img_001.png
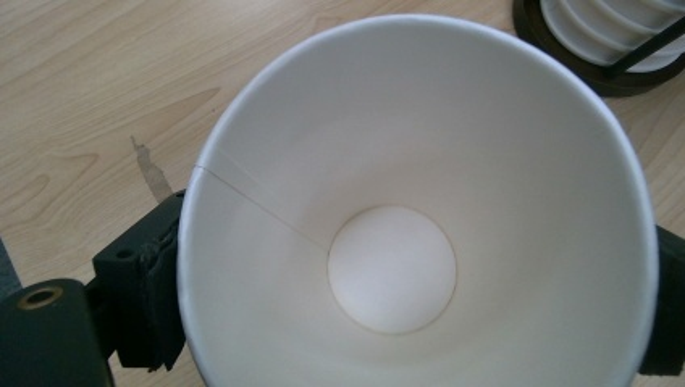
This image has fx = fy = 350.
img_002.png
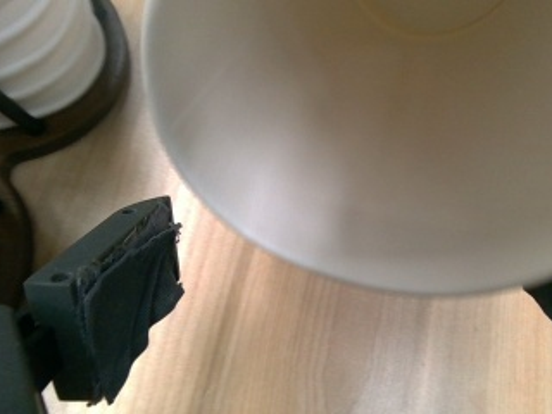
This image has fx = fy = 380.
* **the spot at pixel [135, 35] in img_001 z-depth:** 0.200 metres
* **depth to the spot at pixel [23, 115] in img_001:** 0.183 metres
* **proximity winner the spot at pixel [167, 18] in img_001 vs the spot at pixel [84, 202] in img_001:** The spot at pixel [84, 202] in img_001
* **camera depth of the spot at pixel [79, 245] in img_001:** 0.167 metres
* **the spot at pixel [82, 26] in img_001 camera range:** 0.199 metres
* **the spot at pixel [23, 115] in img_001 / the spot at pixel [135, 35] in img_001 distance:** 0.072 metres
